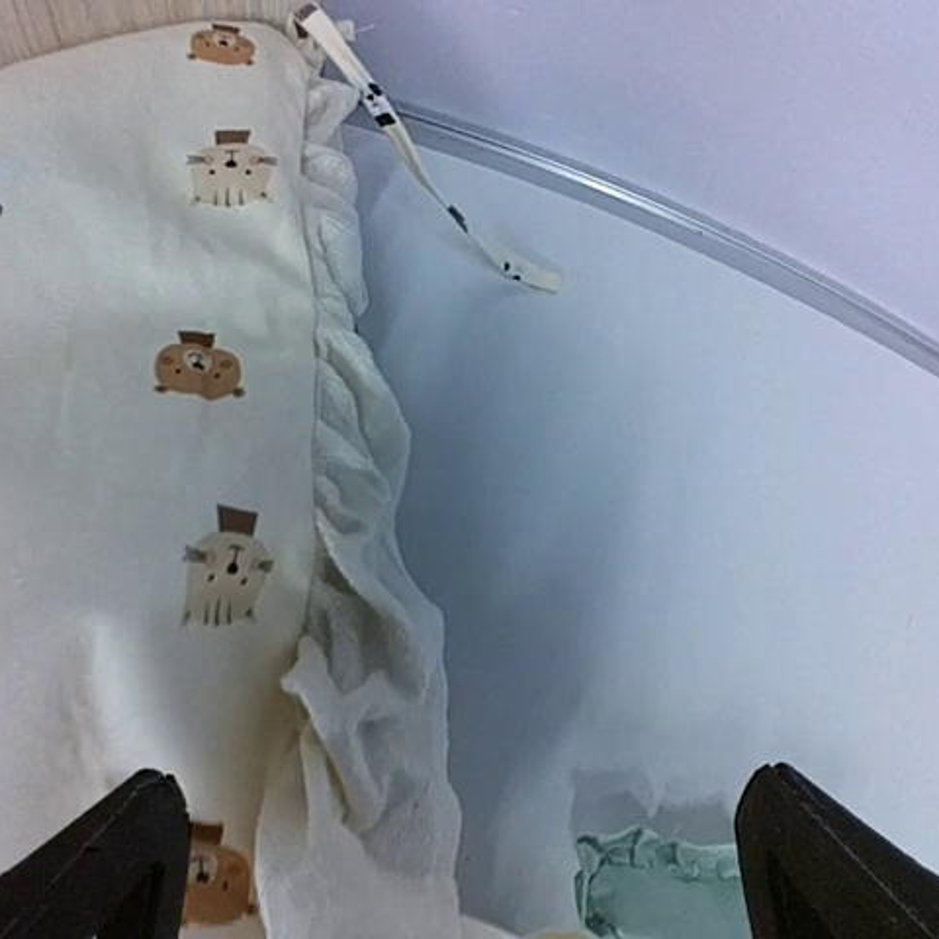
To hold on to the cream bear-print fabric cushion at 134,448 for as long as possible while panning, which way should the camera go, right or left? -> left
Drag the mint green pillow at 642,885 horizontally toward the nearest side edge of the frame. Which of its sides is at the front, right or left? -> right
